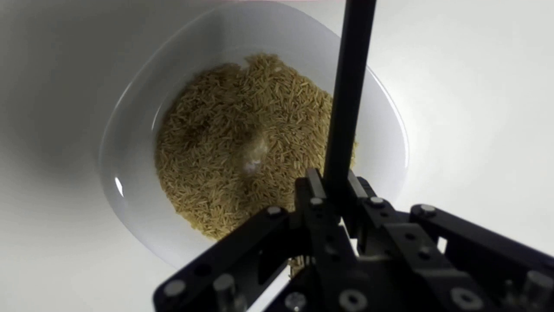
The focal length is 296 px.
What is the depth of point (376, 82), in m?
0.218
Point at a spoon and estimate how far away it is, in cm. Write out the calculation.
Pixel: (352, 82)
Endpoints: (333, 96), (360, 100)
Size in pixels = √((360 − 333)² + (100 − 96)²) = 27 px
True size ≈ 1.2 cm
Depth = focal length × true size ÷ size in pixels = 296 × 1.2 ÷ 27 = 13.2 cm
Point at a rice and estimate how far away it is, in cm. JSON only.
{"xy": [207, 173], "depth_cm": 23.6}
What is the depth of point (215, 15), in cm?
19.4
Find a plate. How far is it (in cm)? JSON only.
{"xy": [130, 130], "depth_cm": 21.4}
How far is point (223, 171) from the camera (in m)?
0.237
